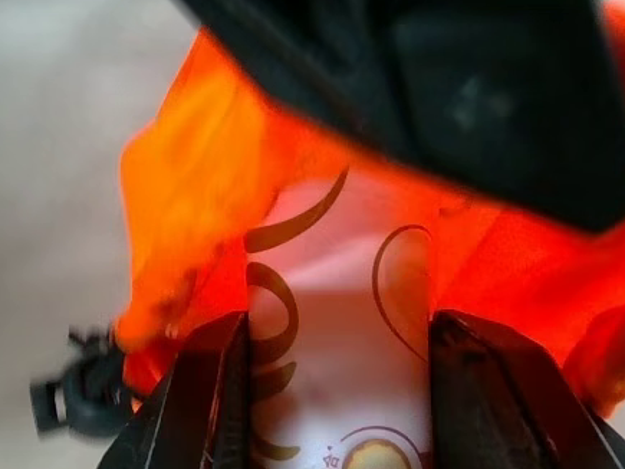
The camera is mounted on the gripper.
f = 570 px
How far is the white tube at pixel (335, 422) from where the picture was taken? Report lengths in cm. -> 7.9 cm, roughly.
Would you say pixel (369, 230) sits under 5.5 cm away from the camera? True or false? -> false
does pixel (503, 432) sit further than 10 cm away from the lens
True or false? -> false
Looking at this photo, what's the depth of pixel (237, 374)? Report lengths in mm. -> It's about 77 mm away.
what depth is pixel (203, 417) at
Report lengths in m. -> It's roughly 0.063 m from the lens.
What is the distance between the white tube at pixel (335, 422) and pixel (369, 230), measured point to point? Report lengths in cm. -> They're about 2.8 cm apart.
